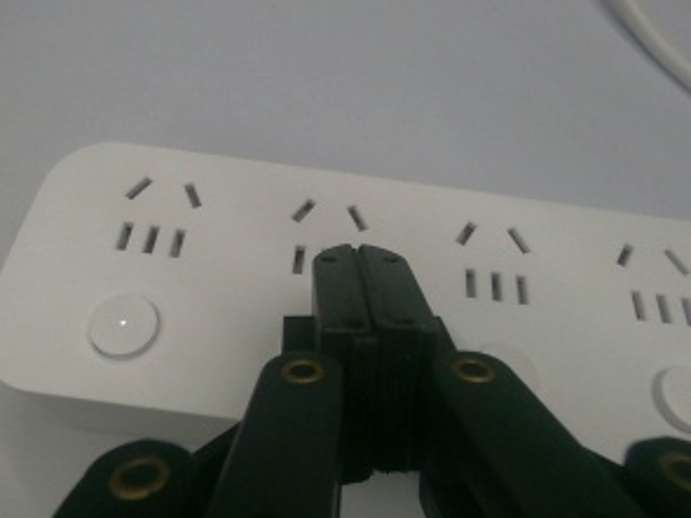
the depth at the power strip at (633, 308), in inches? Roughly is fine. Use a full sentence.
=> Relative to the camera, the power strip at (633, 308) sits at a depth of 5 inches.
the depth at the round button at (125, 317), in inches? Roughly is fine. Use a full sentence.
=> Relative to the camera, the round button at (125, 317) sits at a depth of 4 inches.
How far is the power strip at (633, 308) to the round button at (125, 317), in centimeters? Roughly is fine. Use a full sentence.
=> The direct distance between the power strip at (633, 308) and the round button at (125, 317) works out to 12 centimeters.
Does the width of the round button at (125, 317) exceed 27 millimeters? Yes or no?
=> no
